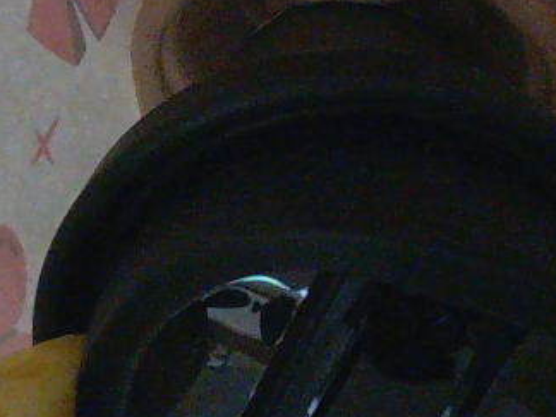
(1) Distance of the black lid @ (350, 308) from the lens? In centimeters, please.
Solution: 7.3 cm
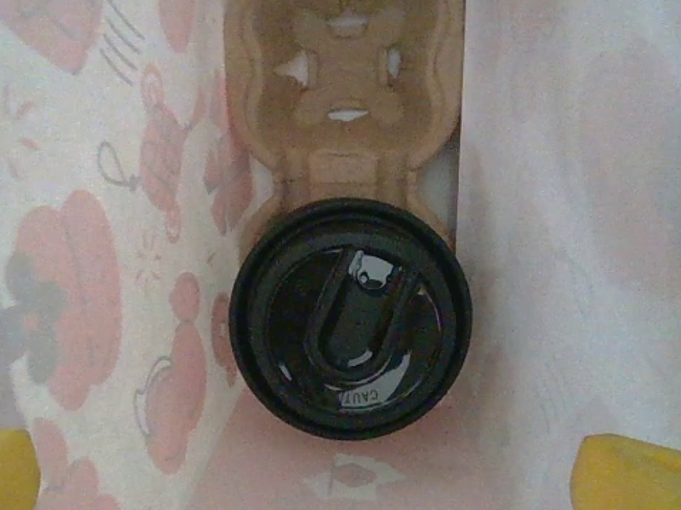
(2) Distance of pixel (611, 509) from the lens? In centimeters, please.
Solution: 8.7 cm
